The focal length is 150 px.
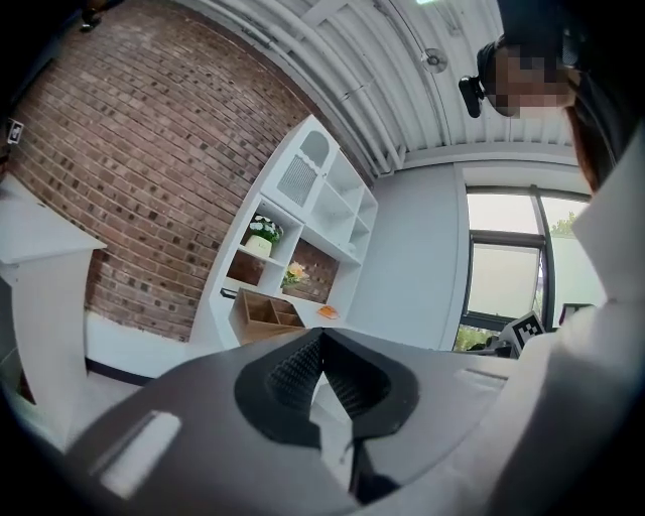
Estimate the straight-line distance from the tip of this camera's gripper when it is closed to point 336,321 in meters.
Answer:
1.162

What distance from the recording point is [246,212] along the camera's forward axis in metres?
0.611

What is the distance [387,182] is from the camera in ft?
6.128

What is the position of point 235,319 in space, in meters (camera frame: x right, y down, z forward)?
(-0.256, 0.193, 0.394)

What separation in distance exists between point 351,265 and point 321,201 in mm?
627

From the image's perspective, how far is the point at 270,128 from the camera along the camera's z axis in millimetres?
901

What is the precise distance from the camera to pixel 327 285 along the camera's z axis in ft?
4.879

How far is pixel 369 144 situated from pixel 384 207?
74.8cm

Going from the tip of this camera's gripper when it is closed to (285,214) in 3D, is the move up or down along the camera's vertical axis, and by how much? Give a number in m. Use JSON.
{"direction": "up", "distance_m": 0.260}

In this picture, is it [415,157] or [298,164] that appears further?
[415,157]

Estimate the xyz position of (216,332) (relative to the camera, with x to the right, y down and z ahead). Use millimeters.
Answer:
(-296, 216, 348)

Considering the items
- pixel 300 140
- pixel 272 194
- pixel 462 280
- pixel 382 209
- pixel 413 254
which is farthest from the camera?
pixel 382 209

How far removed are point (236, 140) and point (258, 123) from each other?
234 mm

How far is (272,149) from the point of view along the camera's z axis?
94.6 centimetres

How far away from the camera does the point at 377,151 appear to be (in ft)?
4.757

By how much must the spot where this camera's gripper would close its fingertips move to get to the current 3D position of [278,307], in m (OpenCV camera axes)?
(-0.161, 0.134, 0.400)

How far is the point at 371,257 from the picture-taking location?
159.7 cm

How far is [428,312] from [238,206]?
5.298ft

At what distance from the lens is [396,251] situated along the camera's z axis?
1447 millimetres

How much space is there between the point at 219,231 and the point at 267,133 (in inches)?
30.56

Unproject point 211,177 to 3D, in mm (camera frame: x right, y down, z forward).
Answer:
(-637, -444, 706)

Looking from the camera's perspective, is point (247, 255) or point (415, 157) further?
point (415, 157)

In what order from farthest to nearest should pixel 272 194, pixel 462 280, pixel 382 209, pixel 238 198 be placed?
1. pixel 382 209
2. pixel 462 280
3. pixel 238 198
4. pixel 272 194

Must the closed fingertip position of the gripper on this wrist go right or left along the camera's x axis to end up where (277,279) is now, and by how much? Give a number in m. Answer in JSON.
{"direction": "left", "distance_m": 0.238}

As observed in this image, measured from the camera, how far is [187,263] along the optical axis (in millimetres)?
673

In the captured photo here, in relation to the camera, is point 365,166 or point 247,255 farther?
point 365,166

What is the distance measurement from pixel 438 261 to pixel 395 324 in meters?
0.675
